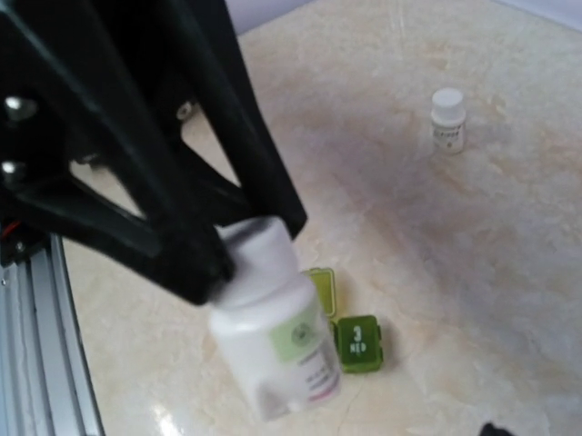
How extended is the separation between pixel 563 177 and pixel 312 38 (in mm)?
443

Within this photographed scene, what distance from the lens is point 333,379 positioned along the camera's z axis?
0.113m

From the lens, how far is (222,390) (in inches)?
13.52

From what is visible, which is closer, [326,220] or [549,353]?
[549,353]

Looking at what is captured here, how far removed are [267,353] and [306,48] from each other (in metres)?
0.637

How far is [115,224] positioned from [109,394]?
0.312 metres

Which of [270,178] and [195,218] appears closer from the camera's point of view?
[195,218]

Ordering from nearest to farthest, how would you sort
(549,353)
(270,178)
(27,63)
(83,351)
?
1. (27,63)
2. (270,178)
3. (549,353)
4. (83,351)

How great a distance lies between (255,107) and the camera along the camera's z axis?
12.1 cm

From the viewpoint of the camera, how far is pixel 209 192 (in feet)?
0.430

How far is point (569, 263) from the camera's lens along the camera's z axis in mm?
334

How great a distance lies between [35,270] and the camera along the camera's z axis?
495 millimetres

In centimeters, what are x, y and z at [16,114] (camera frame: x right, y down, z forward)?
(-6.5, -2.5, 10.1)

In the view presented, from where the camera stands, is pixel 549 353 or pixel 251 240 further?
pixel 549 353

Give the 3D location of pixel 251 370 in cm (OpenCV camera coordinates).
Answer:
(-0.8, 3.6, 10.7)

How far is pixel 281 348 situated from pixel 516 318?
0.908 feet

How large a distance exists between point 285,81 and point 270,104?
0.181ft

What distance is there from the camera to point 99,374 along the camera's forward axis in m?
0.380

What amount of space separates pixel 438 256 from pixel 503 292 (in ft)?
0.201

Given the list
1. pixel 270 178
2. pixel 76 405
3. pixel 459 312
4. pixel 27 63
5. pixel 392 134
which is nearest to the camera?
pixel 27 63

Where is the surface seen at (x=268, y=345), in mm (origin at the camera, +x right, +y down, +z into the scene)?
(-4, 29, 105)

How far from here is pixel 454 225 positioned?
1.279 feet

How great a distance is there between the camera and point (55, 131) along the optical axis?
0.110 metres
